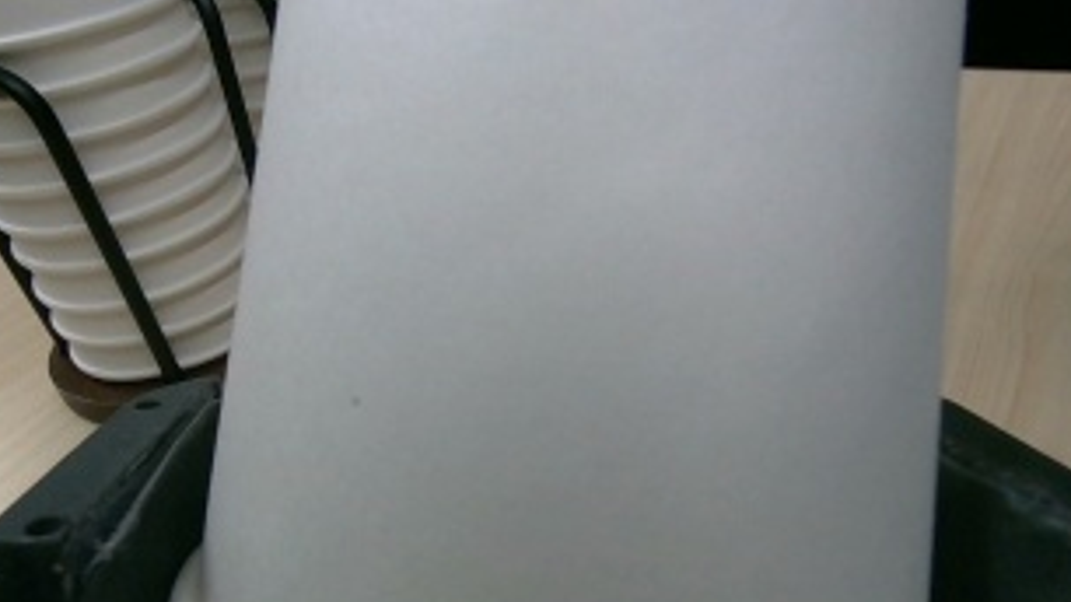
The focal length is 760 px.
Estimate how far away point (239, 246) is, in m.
0.277
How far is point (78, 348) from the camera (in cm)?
27.8
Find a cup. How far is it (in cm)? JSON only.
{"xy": [582, 323], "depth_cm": 5.5}
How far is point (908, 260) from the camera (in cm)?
6.2
